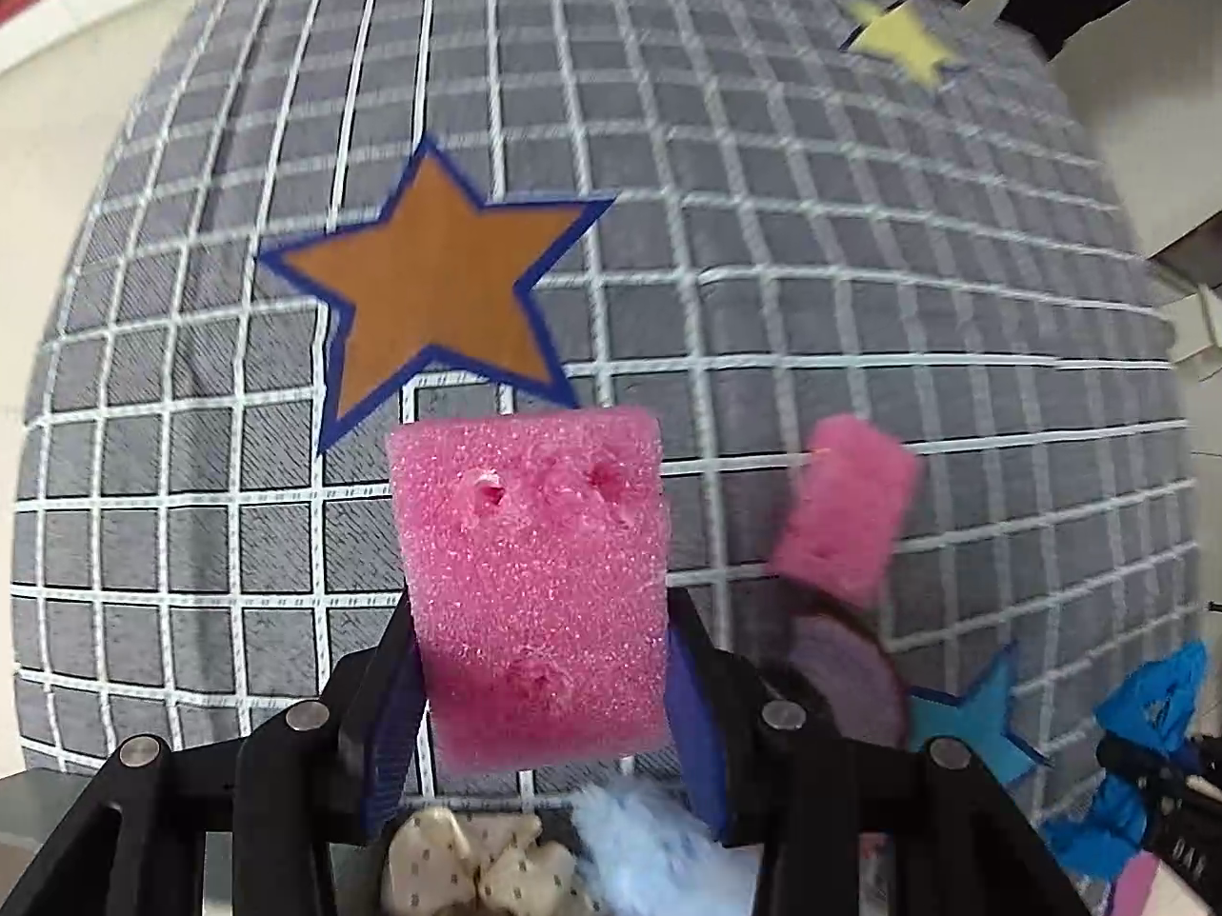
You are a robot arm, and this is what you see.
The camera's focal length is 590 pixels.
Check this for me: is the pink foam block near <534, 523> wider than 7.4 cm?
No.
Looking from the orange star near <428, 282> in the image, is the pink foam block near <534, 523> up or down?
Down.
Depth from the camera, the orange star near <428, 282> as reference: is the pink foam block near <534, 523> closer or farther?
Closer.
